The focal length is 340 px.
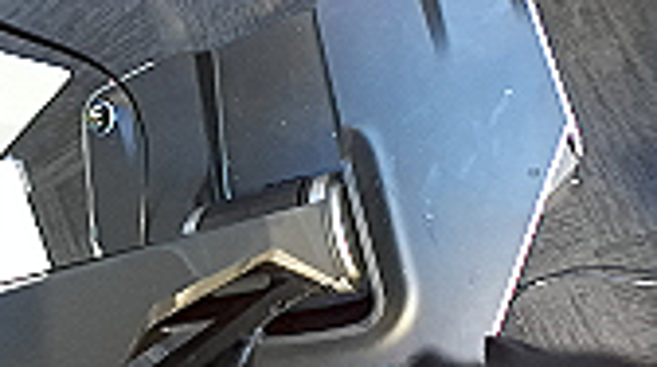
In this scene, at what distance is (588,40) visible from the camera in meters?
0.57

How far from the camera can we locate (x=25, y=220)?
93.9cm

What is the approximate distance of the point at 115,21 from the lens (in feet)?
2.83

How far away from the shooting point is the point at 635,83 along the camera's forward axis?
1.831ft

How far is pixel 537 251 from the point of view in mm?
595

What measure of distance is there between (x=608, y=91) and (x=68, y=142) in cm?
121.9

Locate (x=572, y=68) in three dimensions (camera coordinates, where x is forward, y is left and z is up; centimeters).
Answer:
(57.6, -43.1, 20.2)

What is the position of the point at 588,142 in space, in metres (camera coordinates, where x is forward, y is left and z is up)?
(0.576, -0.458, 0.075)

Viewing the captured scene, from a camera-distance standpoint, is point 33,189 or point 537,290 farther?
point 33,189

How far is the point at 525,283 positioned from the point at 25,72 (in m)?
1.15

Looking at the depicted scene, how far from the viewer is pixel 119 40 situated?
0.86m

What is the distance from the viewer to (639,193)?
55.9 cm

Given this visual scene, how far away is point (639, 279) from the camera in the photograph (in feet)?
1.83

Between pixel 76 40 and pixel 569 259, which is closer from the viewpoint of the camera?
pixel 569 259

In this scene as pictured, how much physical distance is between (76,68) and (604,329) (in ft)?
4.24

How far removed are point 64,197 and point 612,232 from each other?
4.117ft

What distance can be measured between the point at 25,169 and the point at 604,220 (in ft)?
4.58

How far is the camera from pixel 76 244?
94.1 cm

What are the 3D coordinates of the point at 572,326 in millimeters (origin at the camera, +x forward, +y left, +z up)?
(566, -424, -233)

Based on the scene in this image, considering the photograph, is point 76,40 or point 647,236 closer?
point 647,236

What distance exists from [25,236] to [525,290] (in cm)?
120.8
